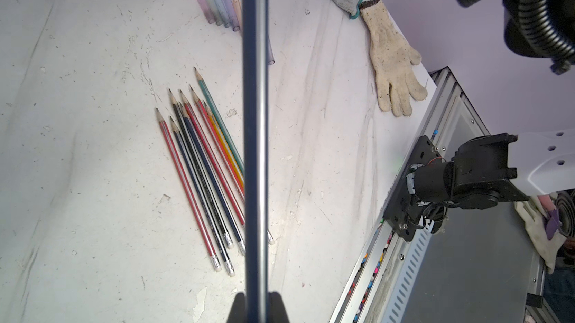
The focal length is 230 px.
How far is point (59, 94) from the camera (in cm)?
22.7
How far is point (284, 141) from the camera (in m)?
0.33
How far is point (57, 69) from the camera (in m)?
0.23
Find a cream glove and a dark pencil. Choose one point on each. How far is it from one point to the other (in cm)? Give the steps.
Cream glove: pixel (393, 55), depth ≈ 45.8 cm
Dark pencil: pixel (176, 130), depth ≈ 26.8 cm
Offset across the image ≈ 39.7 cm
Depth offset = 45.8 − 26.8 = 19.0 cm
Total distance = √(offset across the image² + depth offset²) = √(39.7² + 19.0²) = 44.0 cm
